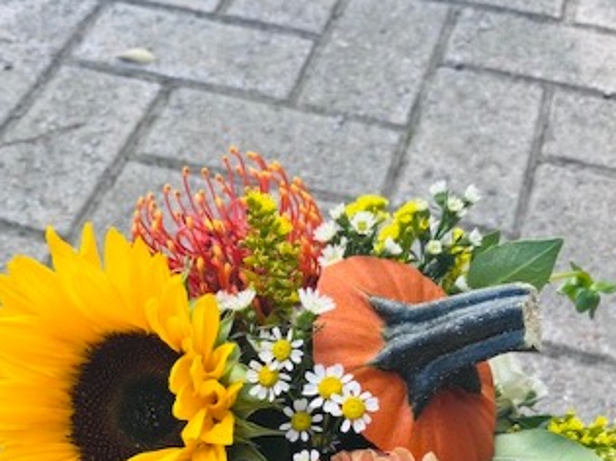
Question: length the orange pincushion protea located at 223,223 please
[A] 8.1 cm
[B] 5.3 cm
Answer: [A]

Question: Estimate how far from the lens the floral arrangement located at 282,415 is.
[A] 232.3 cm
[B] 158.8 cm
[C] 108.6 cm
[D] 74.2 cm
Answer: [D]

